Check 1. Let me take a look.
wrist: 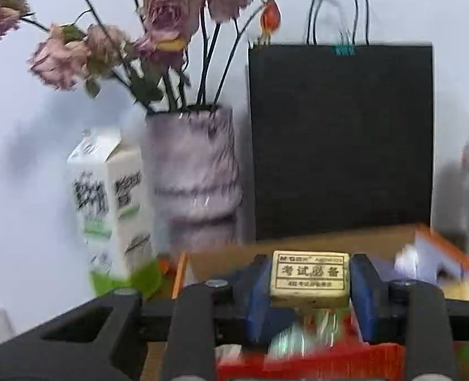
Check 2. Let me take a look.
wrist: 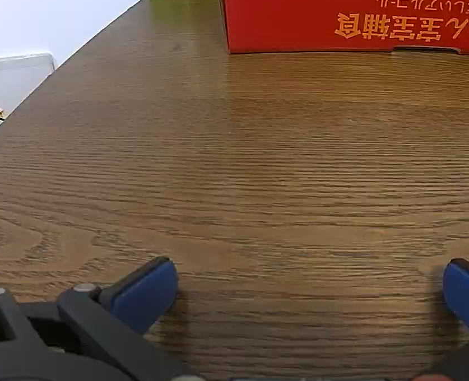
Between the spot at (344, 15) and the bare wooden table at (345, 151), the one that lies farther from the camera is the spot at (344, 15).
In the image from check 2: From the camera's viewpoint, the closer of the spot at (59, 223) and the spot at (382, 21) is the spot at (59, 223).
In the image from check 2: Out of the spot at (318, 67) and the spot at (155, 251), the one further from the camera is the spot at (318, 67).
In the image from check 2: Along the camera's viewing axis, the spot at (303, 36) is 30 centimetres out.
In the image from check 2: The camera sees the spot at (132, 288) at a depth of 11 centimetres.
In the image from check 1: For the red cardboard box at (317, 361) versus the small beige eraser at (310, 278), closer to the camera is the small beige eraser.
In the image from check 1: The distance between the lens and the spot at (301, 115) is 53 centimetres.
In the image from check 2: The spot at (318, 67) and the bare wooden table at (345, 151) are 10 centimetres apart.
